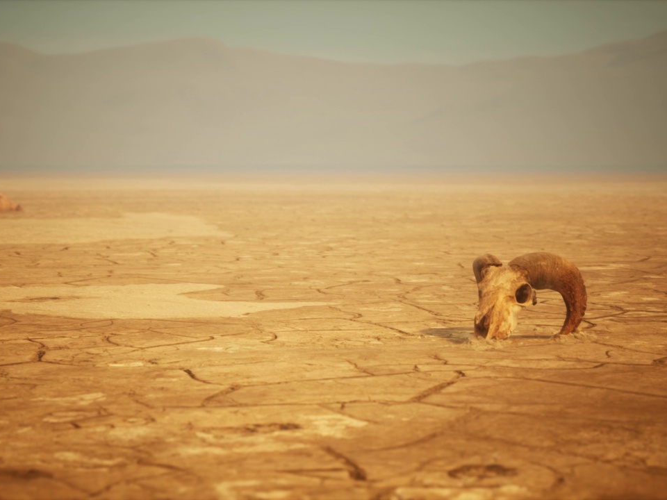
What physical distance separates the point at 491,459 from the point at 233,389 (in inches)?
49.4

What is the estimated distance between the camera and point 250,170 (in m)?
72.3

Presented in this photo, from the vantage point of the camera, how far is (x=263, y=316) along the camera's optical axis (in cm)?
532

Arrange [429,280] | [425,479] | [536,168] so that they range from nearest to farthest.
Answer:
[425,479] < [429,280] < [536,168]

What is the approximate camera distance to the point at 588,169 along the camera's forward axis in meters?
73.8

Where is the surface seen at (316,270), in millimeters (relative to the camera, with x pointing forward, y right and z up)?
(7582, -156, -187)

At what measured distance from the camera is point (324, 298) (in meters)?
6.01

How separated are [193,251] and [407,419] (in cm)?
640

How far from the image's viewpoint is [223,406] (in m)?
3.25

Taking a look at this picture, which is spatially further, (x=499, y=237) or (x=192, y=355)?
(x=499, y=237)

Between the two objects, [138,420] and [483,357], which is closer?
[138,420]

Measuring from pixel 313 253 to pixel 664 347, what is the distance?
509 cm

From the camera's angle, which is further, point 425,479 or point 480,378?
point 480,378

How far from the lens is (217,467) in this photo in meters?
2.58

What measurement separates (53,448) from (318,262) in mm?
5569

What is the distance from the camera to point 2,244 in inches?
388

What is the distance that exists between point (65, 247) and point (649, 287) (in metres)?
6.36

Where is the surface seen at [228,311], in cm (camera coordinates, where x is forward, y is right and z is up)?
(550, -70, -41)

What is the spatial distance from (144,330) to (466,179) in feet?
129

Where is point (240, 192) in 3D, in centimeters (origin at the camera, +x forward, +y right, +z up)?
(2653, -297, 186)

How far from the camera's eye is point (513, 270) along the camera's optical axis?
461 cm

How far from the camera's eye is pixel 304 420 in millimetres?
3061

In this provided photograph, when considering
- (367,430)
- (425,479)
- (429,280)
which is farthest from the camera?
(429,280)
